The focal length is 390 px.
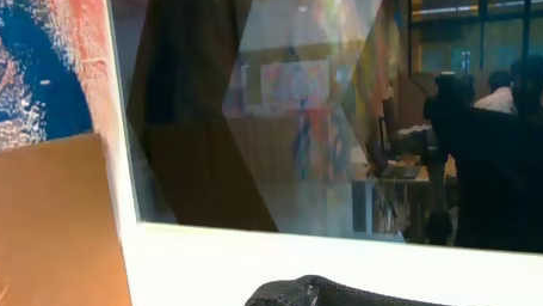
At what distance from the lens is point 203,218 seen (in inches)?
26.25

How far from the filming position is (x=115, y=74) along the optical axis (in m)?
0.69

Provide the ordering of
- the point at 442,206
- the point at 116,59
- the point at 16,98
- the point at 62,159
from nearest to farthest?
the point at 442,206 < the point at 16,98 < the point at 62,159 < the point at 116,59

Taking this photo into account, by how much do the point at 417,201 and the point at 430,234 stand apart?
51 mm

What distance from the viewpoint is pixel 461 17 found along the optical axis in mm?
467

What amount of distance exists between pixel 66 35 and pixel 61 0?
0.05 meters

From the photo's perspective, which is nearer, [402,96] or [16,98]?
[402,96]

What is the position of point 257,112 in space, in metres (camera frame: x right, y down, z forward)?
(-0.021, -0.060, 0.595)

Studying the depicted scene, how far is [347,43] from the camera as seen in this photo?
526mm

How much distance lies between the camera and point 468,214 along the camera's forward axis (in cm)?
50.1

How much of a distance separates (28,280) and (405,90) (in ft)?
1.92

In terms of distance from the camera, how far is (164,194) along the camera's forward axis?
0.69 meters

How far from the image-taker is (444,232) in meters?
0.52

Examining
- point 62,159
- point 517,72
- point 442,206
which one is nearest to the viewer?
point 517,72

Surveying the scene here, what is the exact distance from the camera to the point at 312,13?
0.54 m

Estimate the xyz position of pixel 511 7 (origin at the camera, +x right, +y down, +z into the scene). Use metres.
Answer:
(0.286, -0.173, 0.444)

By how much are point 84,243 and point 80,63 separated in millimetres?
285

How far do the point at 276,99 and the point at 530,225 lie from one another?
386 millimetres

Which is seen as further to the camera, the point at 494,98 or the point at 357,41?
the point at 357,41

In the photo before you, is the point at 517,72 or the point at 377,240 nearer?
the point at 517,72

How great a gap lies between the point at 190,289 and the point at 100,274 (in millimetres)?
152

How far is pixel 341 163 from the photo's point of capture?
55.7 cm

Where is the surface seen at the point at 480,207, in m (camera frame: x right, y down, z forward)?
(0.279, 0.072, 0.494)
